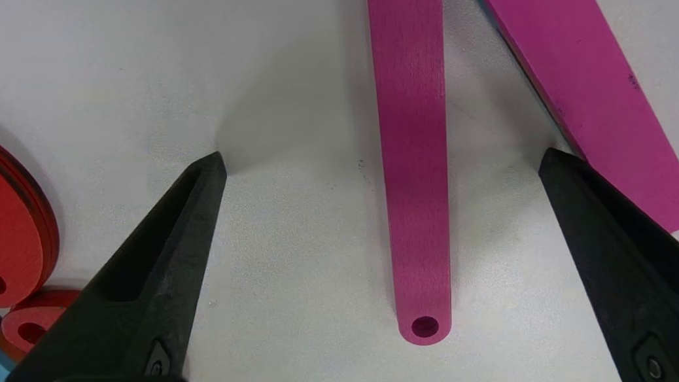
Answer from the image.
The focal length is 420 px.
Estimate the camera's range to the slanted pink strip at <413, 148>. Tell me briefly.

Looks like 4.5 inches.

What's the camera depth reading for the spot at pixel <416, 252>? Tell me briefly.

Looks like 5.0 inches.

Could you estimate how far the spot at pixel <489, 210> is from the camera? Answer in a sentence.

The camera is 5.0 inches from the spot at pixel <489, 210>.

